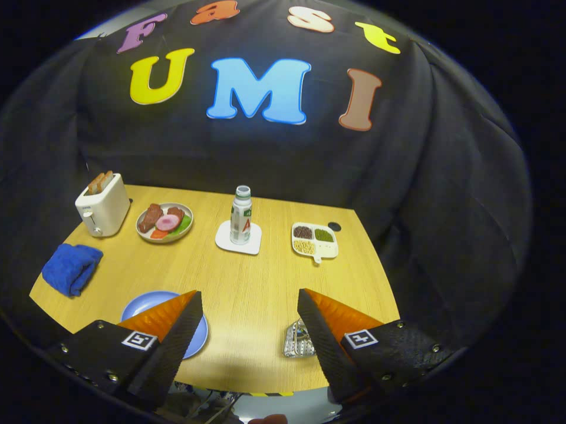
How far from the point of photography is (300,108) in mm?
540

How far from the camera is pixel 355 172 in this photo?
2.312 ft

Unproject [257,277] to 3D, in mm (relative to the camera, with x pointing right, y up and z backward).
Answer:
(-59, -188, -454)

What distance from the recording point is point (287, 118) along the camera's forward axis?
562 mm

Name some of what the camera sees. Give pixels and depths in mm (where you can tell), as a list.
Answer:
- wire cutlery holder [296,341]
- blue cloth [72,268]
- white coaster [225,240]: 532 mm
- clear bottle [240,215]
- white divided dish [313,240]: 589 mm
- wooden table [249,294]: 406 mm

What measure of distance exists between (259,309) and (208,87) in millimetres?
736

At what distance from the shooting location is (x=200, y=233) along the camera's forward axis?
1.772 feet

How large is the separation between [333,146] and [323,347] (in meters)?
0.674

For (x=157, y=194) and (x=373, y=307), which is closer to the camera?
(x=373, y=307)

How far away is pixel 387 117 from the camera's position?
0.553 meters

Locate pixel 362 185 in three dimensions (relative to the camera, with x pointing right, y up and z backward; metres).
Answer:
(0.327, 0.126, -0.740)

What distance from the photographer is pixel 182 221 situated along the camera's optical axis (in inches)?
21.11

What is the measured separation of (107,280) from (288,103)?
786 millimetres

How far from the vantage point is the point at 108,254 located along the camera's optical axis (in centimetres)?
37.0

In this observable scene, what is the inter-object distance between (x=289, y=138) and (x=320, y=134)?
0.107m

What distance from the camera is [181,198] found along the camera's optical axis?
66.6 cm

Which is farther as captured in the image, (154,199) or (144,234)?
(154,199)
